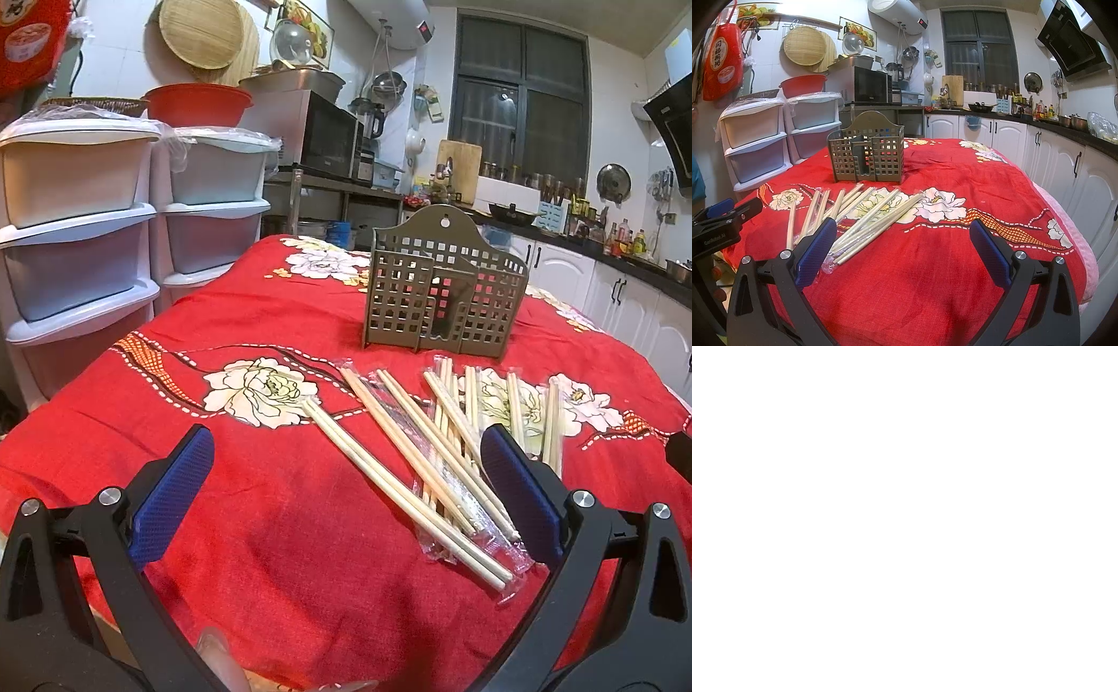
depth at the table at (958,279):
13.9 centimetres
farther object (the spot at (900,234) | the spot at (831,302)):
the spot at (900,234)
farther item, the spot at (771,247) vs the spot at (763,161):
the spot at (763,161)
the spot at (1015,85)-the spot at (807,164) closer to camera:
the spot at (807,164)
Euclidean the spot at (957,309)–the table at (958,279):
3.6 centimetres
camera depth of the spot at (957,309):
10.6 centimetres
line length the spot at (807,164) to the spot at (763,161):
31.8 centimetres
